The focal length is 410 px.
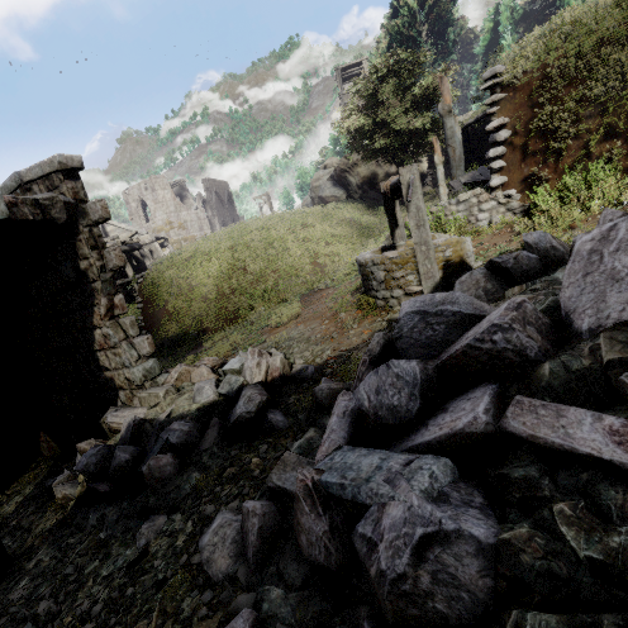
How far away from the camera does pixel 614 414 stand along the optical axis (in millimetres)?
2239

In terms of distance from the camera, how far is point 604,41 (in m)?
7.57

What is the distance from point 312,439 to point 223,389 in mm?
1995

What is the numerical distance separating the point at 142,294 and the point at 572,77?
1566 centimetres

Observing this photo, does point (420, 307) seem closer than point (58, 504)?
Yes

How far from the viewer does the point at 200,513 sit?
13.6ft

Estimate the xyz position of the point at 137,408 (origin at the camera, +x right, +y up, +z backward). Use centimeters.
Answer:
(-288, -153, -634)

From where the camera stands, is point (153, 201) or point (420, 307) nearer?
point (420, 307)

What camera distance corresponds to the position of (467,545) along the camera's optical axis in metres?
2.09

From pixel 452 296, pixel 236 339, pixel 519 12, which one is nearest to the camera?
pixel 452 296

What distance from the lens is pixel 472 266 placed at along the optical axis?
7108 mm

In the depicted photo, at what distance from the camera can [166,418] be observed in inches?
229

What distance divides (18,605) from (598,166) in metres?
10.2

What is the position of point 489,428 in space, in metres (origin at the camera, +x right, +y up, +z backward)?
(1.03, -0.68, -2.49)

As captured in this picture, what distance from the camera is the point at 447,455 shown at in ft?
8.84

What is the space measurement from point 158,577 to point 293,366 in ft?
11.9

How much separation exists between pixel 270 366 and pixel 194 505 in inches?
92.7

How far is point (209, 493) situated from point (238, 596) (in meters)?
1.52

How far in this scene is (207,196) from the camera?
50446 millimetres

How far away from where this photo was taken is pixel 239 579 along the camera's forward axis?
124 inches

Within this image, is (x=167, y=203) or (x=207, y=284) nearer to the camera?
(x=207, y=284)

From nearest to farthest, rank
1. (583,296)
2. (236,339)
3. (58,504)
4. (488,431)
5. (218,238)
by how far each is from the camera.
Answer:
(488,431) → (583,296) → (58,504) → (236,339) → (218,238)

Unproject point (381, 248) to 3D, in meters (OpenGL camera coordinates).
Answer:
(1.31, 1.30, -8.25)
